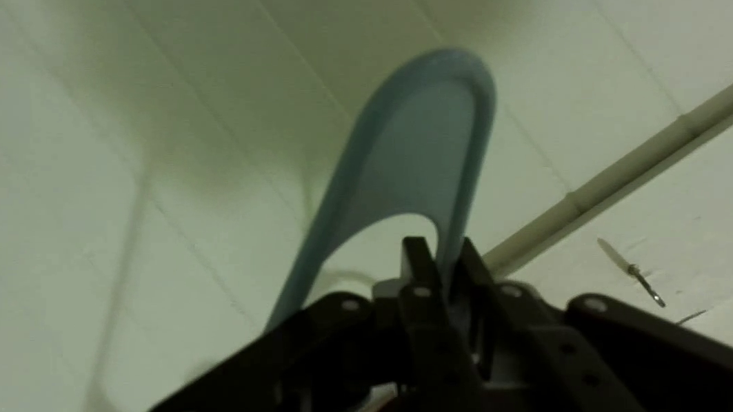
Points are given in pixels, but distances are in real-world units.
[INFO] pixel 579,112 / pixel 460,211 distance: 21.8 centimeters
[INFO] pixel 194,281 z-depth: 41.3 centimeters
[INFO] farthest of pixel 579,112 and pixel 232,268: pixel 232,268
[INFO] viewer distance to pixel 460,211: 17.2 centimeters
